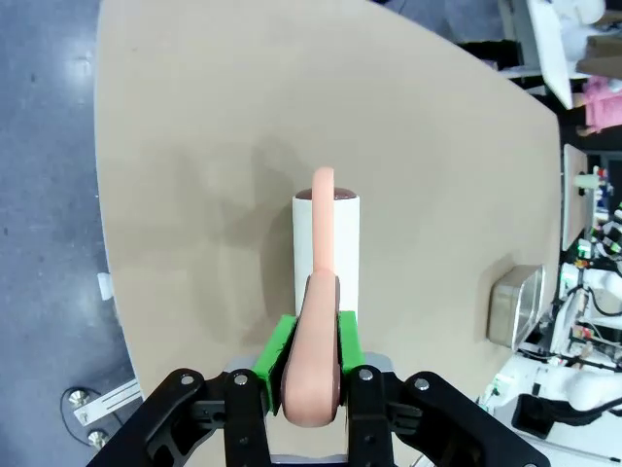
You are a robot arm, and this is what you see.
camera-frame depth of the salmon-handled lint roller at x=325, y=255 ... 181mm
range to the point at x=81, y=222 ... 834mm
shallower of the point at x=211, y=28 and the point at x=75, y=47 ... The point at x=211, y=28
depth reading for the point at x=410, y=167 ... 351mm
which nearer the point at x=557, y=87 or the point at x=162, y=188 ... The point at x=162, y=188
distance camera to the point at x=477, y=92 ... 452mm
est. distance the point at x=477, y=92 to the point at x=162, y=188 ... 460mm
